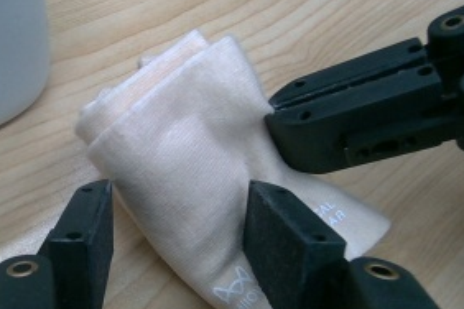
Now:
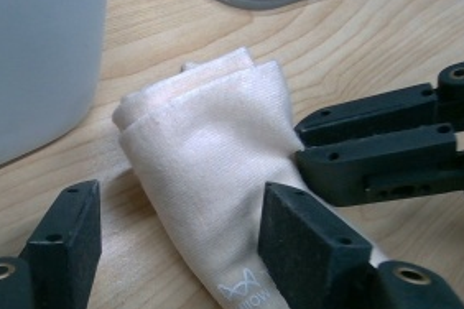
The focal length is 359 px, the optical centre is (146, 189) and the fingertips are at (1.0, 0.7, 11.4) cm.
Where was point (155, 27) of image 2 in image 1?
[117, 4]
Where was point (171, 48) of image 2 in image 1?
[134, 25]
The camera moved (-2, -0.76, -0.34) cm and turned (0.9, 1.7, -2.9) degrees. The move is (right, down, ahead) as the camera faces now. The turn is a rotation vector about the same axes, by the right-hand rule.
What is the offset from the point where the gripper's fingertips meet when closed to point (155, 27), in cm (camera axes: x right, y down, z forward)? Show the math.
Same point in image 1: (117, 4)
Lens distortion: small
Corrected for the turn = (117, 4) rotated by (-0.9, -1.7, 2.9) degrees = (116, 9)
Disparity in x = 116 - 155 = -39 px
Pixels from centre = 116 - 146 = -30 px
Depth = (focal length * move right - pixels from centre * move ahead) / disparity = (359 * (-2) - (-30) * (-0.34)) / (-39) = (-718 - 10.2) / (-39) = -728.2 / (-39) = 18.7 cm
Right of the camera = (x - centre x) * depth / focal length = (155 - 146) * 18.7 / 359 = 0.5 cm
Down from the camera = (y - centre y) * depth / focal length = (27 - 189) * 18.7 / 359 = -8.4 cm
From the fingertips = (right, down, depth) - fingertips = (0.5, -8.4, 18.7) - (1.0, 0.7, 11.4) = (-0.5, -9.1, 7.3) cm
Would closing now pinch that exact spot? no
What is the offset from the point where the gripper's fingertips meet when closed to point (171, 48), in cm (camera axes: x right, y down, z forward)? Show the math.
Same point in image 1: (134, 25)
Lens distortion: small
Corrected for the turn = (134, 25) rotated by (-0.9, -1.7, 2.9) degrees = (132, 31)
Disparity in x = 132 - 171 = -39 px
Pixels from centre = 132 - 146 = -14 px
Depth = (focal length * move right - pixels from centre * move ahead) / disparity = (359 * (-2) - (-14) * (-0.34)) / (-39) = (-718 - 4.76) / (-39) = -722.76 / (-39) = 18.5 cm
Right of the camera = (x - centre x) * depth / focal length = (171 - 146) * 18.5 / 359 = 1.3 cm
Down from the camera = (y - centre y) * depth / focal length = (48 - 189) * 18.5 / 359 = -7.3 cm
From the fingertips = (right, down, depth) - fingertips = (1.3, -7.3, 18.5) - (1.0, 0.7, 11.4) = (0.3, -8.0, 7.1) cm
Would closing now pinch that exact spot? no
